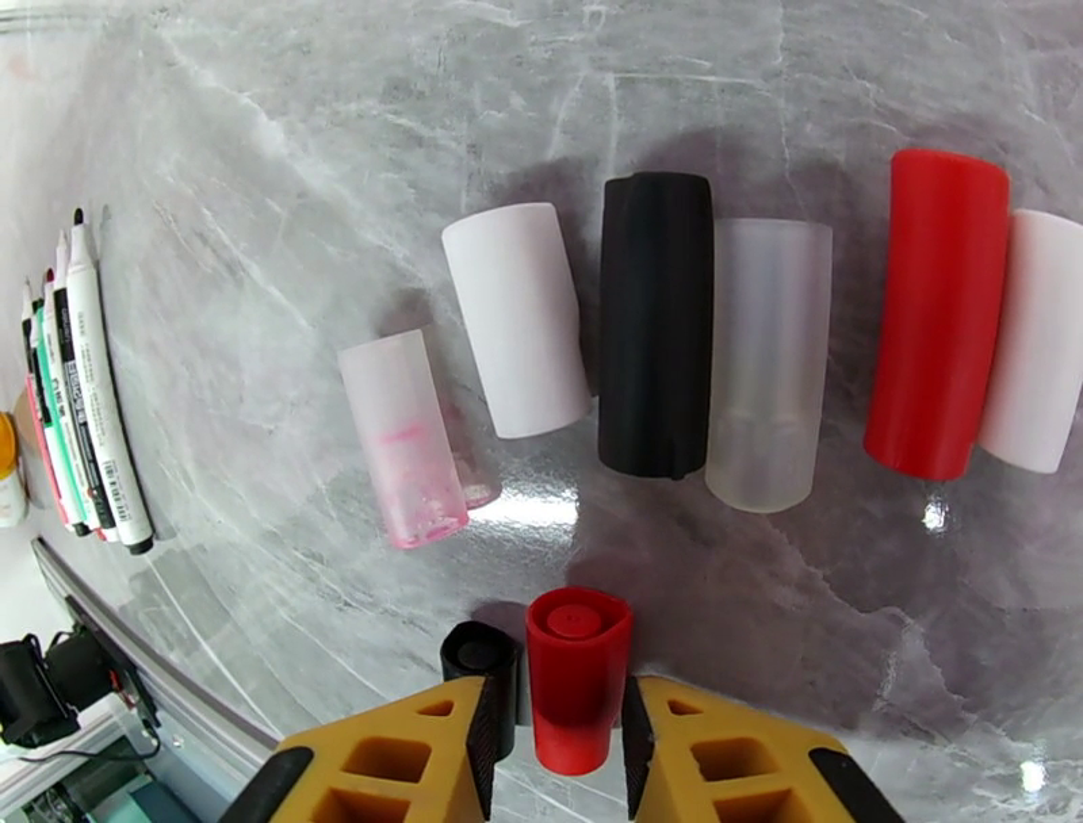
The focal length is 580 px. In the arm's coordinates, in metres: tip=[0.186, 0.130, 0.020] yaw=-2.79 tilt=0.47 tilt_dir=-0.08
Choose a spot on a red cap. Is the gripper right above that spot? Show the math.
Red cap: pixel (577, 670)
Spot straight below the gripper: (570, 699)
Error right in the image ≈ 0.001 m
Error up in the image ≈ 0.008 m
Image right, in the arm's axes = (cos(yaw), sin(yaw)) = (cos(-2.79), sin(-2.79)) = (-0.939, -0.344)
Image up, in the arm's axes = (-sin(yaw), cos(yaw)) = (0.344, -0.939)
Move = error right × image right + error up × image up = 0.001 × (-0.939, -0.344) + 0.008 × (0.344, -0.939) = (0.002, -0.008) m
Target = tip + move = (0.186, 0.130) + (0.002, -0.008) = (0.188, 0.122) m
Length of the move = √(0.002² + (-0.008)²) = 0.008 m
Lined up (within 0.02 m)? 0.008 < 0.02, so yes
